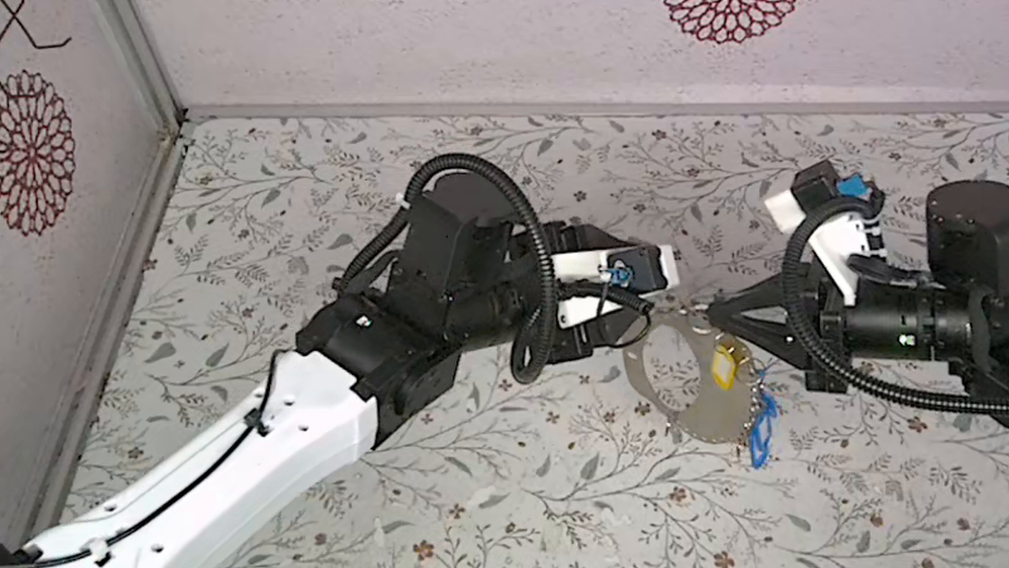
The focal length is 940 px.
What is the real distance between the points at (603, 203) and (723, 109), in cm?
24.3
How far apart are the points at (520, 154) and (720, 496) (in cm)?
49.6
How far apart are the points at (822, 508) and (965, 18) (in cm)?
64.5
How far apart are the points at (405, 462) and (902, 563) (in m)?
0.483
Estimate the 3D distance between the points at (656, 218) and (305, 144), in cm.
46.2
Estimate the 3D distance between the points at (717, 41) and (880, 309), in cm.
65.2
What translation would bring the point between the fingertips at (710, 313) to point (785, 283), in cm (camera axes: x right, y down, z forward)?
4.7, -2.6, -3.7
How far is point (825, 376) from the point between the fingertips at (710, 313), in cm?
10.2
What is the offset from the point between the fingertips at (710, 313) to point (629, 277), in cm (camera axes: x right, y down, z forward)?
-6.5, -3.4, -8.0
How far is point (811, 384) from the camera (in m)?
0.640
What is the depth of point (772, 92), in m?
1.276
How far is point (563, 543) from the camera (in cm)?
88.1
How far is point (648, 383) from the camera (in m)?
0.803
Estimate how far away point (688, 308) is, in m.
0.710
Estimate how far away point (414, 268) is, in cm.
59.2
